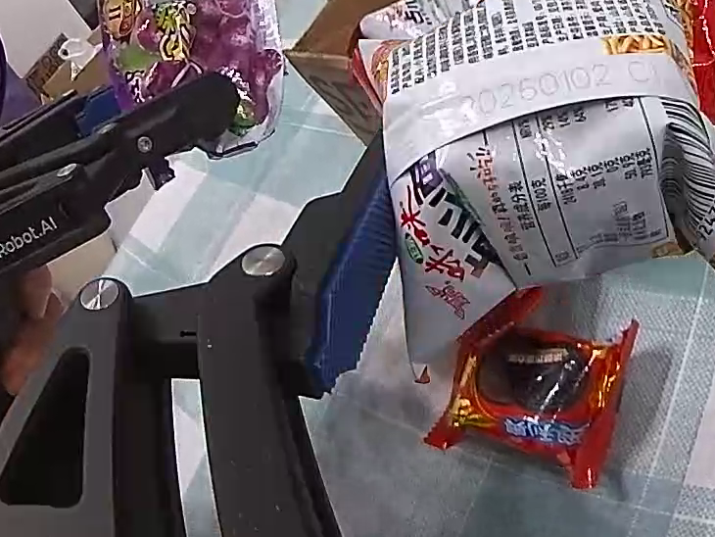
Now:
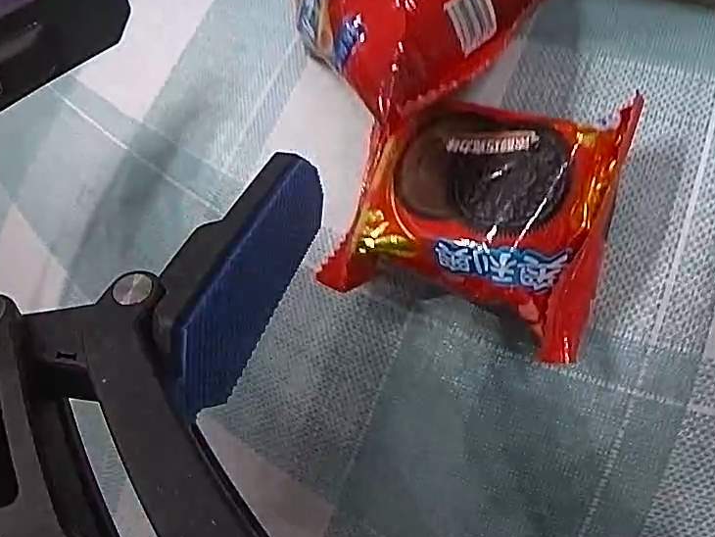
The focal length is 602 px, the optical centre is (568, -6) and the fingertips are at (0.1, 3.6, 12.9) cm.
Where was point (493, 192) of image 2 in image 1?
[539, 387]
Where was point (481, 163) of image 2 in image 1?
[531, 369]
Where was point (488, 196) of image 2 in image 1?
[536, 389]
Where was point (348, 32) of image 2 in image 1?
[437, 290]
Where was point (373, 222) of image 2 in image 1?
[463, 407]
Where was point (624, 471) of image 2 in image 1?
out of view
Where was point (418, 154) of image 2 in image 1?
[490, 365]
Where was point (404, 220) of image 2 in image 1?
[482, 405]
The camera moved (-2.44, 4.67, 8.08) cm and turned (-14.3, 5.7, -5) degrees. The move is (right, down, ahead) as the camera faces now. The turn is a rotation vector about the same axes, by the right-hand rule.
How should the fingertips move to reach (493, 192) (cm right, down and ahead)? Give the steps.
In image 1: (539, 387)
Lens distortion: too large to triangulate
Depth by eye ~ 14.1 cm
Right of the camera ~ -1.8 cm
Down from the camera ~ 4.8 cm
Offset = (right, down, depth) - fingertips = (-1.8, 4.8, 14.1) - (0.1, 3.6, 12.9) = (-1.9, 1.2, 1.2) cm
Between the fingers? maybe
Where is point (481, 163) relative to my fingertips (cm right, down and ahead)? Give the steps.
In image 1: (531, 369)
Lens distortion: too large to triangulate
Depth by eye ~ 14.8 cm
Right of the camera ~ -2.2 cm
Down from the camera ~ 4.3 cm
Offset = (right, down, depth) - fingertips = (-2.2, 4.3, 14.8) - (0.1, 3.6, 12.9) = (-2.3, 0.7, 1.9) cm
Between the fingers? no
